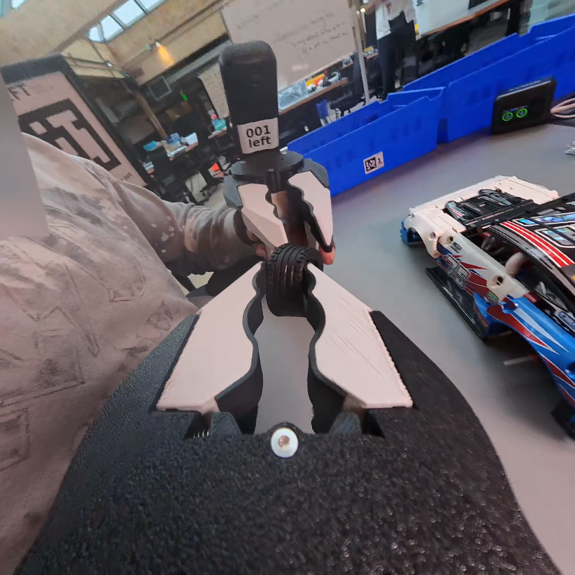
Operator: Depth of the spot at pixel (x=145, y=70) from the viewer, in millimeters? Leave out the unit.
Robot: 4964
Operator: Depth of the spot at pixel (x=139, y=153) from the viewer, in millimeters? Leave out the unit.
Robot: 4424
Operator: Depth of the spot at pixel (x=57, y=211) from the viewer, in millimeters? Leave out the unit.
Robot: 230
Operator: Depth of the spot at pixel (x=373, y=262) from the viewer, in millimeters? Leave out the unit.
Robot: 315
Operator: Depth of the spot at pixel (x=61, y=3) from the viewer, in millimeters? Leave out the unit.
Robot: 3713
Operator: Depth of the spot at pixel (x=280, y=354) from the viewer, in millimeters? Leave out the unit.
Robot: 264
